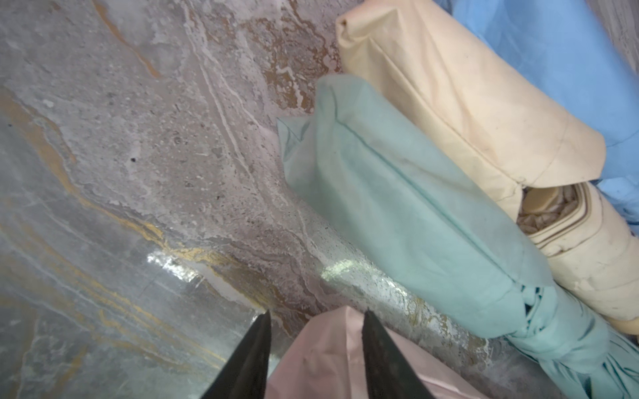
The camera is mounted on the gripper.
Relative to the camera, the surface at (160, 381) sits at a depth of 116 millimeters.
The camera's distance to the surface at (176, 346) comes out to 118 millimeters.
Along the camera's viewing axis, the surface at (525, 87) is 118 millimeters out.
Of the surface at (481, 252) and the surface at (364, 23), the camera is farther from the surface at (481, 252).
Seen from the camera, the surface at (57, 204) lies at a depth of 104 millimeters.
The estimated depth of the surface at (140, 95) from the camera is 112 millimeters.
